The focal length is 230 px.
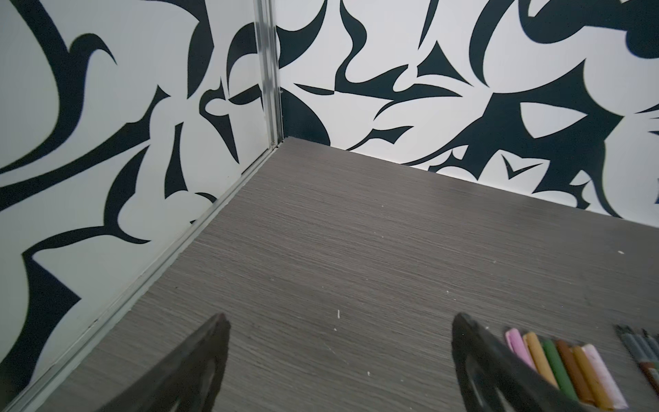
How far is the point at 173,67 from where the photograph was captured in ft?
1.12

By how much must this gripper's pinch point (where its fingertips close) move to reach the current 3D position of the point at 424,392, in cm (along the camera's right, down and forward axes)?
(9.3, 14.7, 15.3)

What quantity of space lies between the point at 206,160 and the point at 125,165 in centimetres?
14.2

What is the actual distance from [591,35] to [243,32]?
2.057 feet

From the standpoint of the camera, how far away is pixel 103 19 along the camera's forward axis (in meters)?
0.25

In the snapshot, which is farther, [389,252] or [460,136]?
[460,136]

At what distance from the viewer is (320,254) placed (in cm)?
36.2

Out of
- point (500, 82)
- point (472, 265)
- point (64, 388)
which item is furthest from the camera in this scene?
point (500, 82)

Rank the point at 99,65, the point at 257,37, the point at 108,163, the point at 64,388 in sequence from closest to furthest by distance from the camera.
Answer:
the point at 64,388
the point at 99,65
the point at 108,163
the point at 257,37

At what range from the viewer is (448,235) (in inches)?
16.31

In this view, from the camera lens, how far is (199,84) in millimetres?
390

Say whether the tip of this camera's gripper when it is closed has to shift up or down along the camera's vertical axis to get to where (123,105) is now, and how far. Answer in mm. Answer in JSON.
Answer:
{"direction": "up", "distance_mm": 158}

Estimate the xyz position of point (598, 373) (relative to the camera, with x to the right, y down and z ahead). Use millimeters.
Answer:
(299, 191, 264)

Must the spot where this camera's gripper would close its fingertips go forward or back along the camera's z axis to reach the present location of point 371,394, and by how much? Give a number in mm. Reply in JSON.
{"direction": "forward", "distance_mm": 149}

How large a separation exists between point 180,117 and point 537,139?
2.270ft

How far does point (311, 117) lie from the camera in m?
0.60

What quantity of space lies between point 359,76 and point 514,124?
1.139 ft

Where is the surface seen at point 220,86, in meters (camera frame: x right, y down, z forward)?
(-0.224, -0.198, 0.439)

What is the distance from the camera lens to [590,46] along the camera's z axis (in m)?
0.40

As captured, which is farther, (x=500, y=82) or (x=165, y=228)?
(x=500, y=82)

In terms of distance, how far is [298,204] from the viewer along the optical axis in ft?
1.44

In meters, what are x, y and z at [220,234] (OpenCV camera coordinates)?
(-0.192, 0.057, 0.374)

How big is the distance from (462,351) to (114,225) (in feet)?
1.36

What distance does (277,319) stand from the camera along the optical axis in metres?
0.29

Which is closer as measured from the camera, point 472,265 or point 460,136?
point 472,265

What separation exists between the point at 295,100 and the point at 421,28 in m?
0.31

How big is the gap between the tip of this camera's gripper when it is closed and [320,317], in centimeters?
22.2
